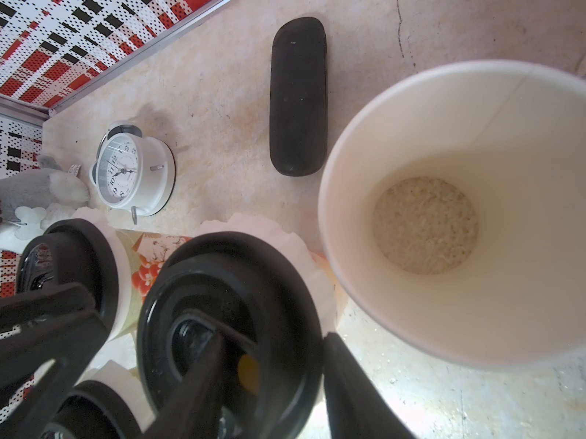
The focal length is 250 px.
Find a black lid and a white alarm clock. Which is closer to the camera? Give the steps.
Black lid: pixel (68, 255), depth ≈ 15.1 cm
White alarm clock: pixel (132, 172), depth ≈ 35.4 cm
Comparison: 15.1 < 35.4
Closer: black lid
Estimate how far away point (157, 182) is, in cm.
35.7
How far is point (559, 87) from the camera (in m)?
0.073
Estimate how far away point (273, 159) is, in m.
0.274
